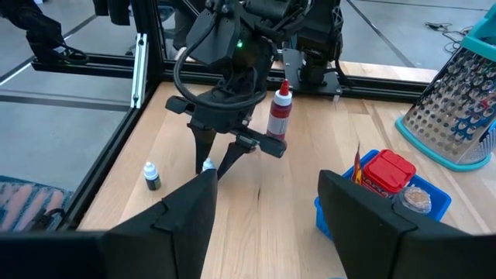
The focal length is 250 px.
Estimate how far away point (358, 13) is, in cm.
386.9
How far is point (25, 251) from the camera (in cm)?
3.3
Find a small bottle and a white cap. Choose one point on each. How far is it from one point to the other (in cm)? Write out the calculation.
Small bottle: pixel (281, 105), depth ≈ 40.7 cm
White cap: pixel (150, 171), depth ≈ 34.8 cm
Difference across the image ≈ 21.4 cm
Depth difference = 40.7 − 34.8 = 5.9 cm
Total distance = √(difference across the image² + depth difference²) = √(21.4² + 5.9²) = 22.2 cm
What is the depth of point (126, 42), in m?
2.752
